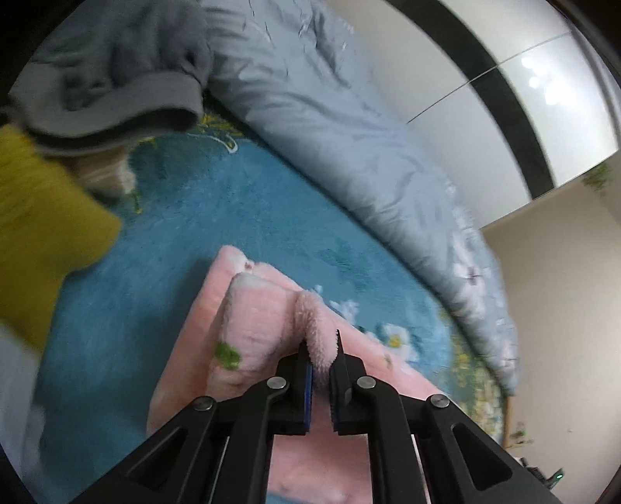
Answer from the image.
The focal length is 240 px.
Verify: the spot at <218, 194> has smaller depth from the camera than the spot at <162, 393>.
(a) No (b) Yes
a
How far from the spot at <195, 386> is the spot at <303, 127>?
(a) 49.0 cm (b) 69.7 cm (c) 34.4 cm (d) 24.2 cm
c
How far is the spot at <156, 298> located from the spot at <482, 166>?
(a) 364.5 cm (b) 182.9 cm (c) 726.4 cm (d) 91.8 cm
b
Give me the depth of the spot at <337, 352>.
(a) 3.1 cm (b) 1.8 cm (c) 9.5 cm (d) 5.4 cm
c
